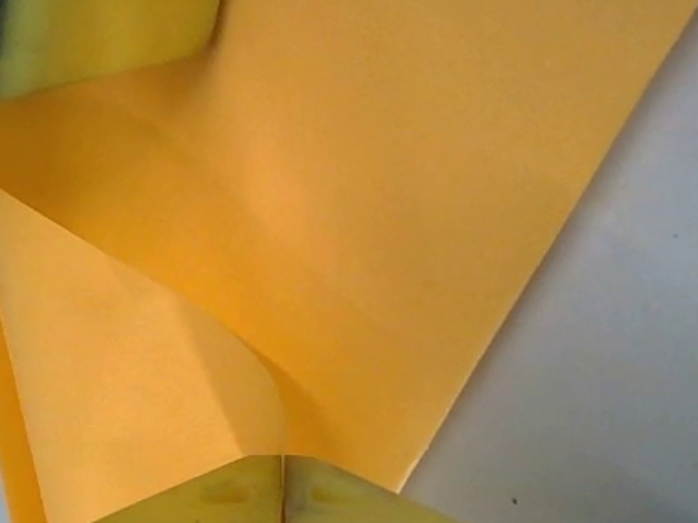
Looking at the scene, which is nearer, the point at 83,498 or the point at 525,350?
the point at 525,350

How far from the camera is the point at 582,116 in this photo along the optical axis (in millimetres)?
87

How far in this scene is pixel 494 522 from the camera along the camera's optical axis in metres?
0.098

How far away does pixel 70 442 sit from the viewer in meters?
0.144

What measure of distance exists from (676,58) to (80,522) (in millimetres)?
135

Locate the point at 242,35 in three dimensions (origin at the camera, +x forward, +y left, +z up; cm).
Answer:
(11.1, 1.7, 3.5)

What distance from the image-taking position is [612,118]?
0.086 meters

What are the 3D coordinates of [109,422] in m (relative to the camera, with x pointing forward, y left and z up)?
(0.138, 0.047, -0.031)

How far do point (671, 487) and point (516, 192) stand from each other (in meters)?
0.038

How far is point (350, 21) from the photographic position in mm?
101

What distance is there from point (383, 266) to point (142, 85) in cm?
5.5

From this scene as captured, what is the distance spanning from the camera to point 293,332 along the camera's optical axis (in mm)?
112

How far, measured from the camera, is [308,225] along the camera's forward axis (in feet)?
0.356

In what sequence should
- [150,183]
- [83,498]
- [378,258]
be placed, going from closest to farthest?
[378,258] → [150,183] → [83,498]

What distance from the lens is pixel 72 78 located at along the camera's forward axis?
0.088 metres

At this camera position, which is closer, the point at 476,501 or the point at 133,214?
the point at 476,501

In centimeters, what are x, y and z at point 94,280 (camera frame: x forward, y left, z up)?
(13.5, 4.9, -0.4)

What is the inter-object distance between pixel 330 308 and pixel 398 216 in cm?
1.8

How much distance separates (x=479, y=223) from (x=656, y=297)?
0.022m

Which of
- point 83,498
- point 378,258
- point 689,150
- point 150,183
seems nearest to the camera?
point 689,150

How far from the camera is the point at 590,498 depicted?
9.2 centimetres
